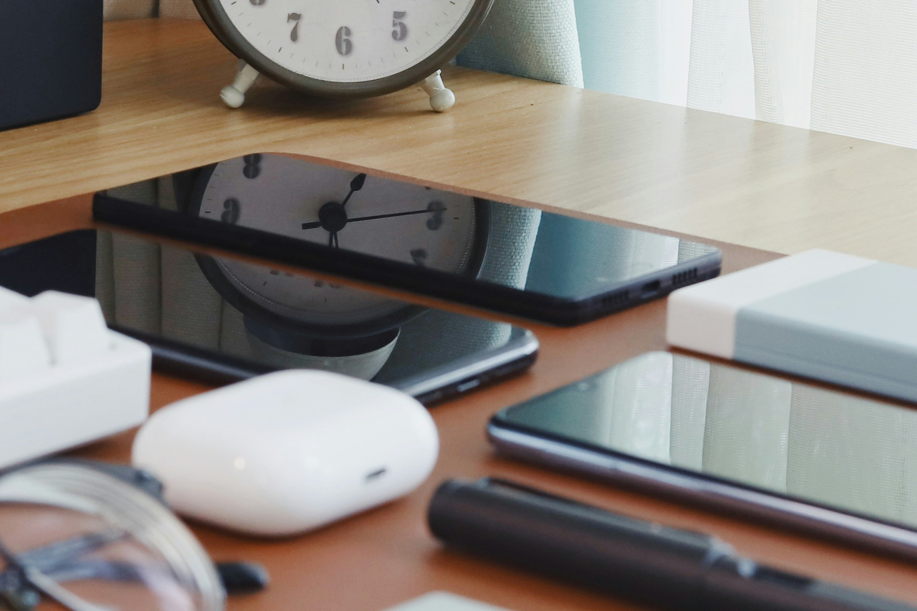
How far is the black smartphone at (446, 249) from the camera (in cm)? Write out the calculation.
Edges: (128, 190), (657, 297)
True span across the view ≈ 20.7 cm
Span in the image = √((657 - 128)² + (297 - 190)²) = 540 px
Focal length ≈ 2340 px
Depth = focal length · true span / span in the image = 2340 · 20.7 / 540 = 89.7 cm
